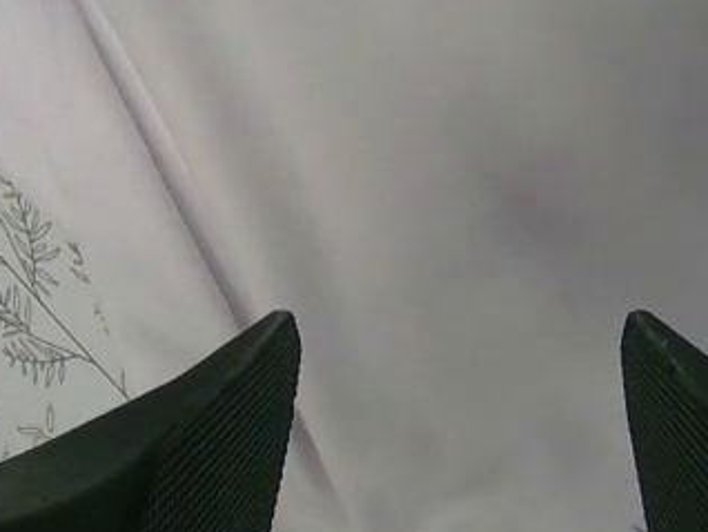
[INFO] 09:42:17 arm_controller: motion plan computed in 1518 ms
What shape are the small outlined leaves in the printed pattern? Narrow, pointed ovals
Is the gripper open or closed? The gripper is open.
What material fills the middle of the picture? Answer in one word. Fabric
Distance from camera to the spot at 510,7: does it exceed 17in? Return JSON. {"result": false}
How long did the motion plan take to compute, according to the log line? The motion plan took 1518 ms to compute.
